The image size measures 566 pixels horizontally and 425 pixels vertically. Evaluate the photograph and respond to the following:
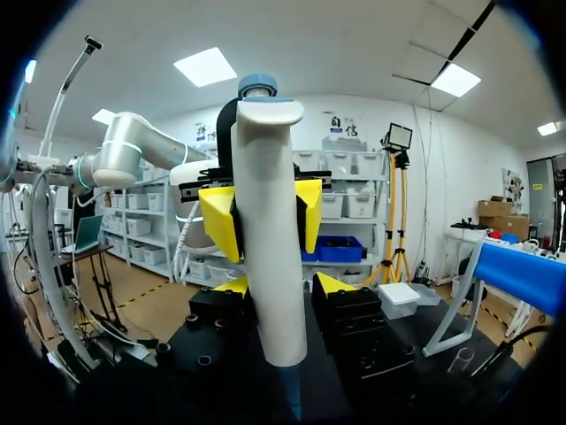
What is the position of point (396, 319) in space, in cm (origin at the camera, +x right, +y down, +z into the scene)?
(32.5, 33.2, 40.7)

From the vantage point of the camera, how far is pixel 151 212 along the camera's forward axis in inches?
79.99

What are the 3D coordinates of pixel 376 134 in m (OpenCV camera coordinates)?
(1.196, -0.971, 2.163)

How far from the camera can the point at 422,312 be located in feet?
1.30

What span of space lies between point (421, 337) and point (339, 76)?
2.47 metres

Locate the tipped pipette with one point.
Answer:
(270,266)

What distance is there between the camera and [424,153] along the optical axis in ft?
6.72

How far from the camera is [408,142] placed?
144.3 cm

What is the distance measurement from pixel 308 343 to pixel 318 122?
2429mm

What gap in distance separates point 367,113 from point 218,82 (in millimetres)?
2044

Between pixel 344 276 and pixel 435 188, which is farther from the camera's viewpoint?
pixel 435 188

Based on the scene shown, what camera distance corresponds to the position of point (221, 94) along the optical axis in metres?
2.22

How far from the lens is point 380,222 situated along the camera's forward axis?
1.66m

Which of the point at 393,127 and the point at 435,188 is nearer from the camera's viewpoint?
the point at 393,127

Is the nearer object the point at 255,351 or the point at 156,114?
the point at 255,351

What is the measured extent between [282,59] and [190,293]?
2878mm

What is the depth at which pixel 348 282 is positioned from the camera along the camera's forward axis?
188.3cm

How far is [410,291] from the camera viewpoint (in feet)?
1.46
